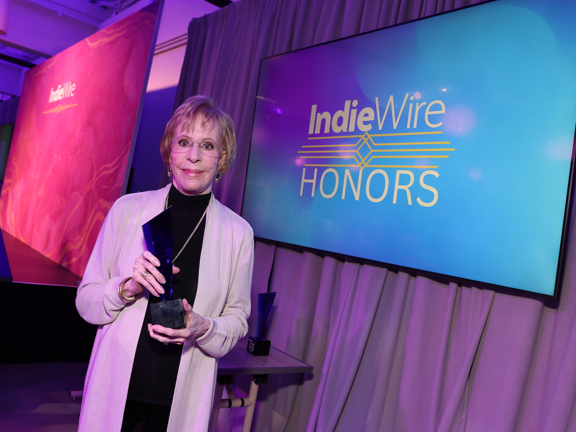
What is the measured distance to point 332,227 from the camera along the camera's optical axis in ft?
7.94

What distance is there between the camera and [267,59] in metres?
3.05

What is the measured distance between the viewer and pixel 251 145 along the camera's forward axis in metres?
3.03

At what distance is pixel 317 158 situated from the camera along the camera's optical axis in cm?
256

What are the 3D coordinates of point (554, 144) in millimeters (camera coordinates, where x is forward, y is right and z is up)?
(1683, 993, 265)

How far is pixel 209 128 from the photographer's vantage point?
1345 millimetres

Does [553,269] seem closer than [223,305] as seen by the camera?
No

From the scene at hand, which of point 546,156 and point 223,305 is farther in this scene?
point 546,156

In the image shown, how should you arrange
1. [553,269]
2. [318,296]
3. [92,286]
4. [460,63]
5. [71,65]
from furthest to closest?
[71,65], [318,296], [460,63], [553,269], [92,286]

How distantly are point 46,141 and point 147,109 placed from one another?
1720 mm

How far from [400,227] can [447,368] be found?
0.65m

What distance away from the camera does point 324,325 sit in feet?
8.24

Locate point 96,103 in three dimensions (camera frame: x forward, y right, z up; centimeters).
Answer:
(464, -198, 117)

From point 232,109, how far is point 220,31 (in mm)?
830

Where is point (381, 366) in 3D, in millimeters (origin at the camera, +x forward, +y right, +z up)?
(2168, 451, -721)

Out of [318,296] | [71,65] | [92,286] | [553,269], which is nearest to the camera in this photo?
[92,286]

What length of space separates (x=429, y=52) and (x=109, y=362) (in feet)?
6.13

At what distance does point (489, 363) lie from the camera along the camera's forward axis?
179cm

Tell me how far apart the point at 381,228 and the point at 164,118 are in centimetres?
330

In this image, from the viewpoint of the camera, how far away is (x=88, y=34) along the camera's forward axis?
23.0 feet

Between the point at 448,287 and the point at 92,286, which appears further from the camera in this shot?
the point at 448,287

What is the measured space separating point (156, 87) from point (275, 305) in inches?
133

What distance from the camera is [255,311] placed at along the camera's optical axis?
2915 millimetres
